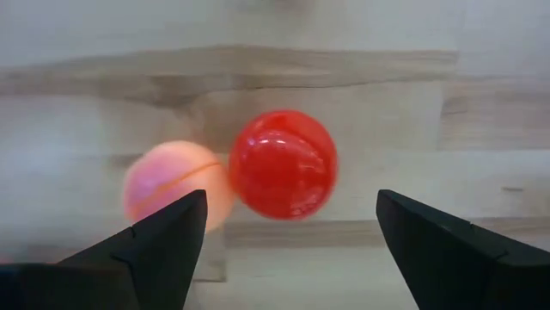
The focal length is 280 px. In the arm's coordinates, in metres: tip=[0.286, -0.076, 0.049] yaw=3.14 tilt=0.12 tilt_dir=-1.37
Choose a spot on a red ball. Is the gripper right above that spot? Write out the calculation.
Red ball: pixel (282, 164)
Where the gripper would land: (298, 186)
Offset right in the image: about -0.007 m
Offset up in the image: about 0.010 m
Image right, in the arm's axes = (cos(yaw), sin(yaw)) = (cos(3.14), sin(3.14)) = (-1.000, 0.002)
Image up, in the arm's axes = (-sin(yaw), cos(yaw)) = (-0.002, -1.000)
Move = offset right * image right + offset up * image up = -0.007 * (-1.000, 0.002) + 0.010 * (-0.002, -1.000) = (0.007, -0.010) m
New position = tip + move = (0.286, -0.076) + (0.007, -0.010) = (0.293, -0.086) m
Distance to move = sqrt(0.007^2 + (-0.010)^2) = 0.012 m
Lined up (within 0.02 m)? 0.012 < 0.02, so yes
